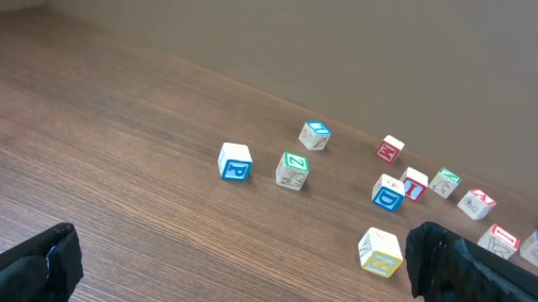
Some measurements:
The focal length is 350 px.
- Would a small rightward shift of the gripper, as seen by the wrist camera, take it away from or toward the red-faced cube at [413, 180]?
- Toward
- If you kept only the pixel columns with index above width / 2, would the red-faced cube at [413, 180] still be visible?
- Yes
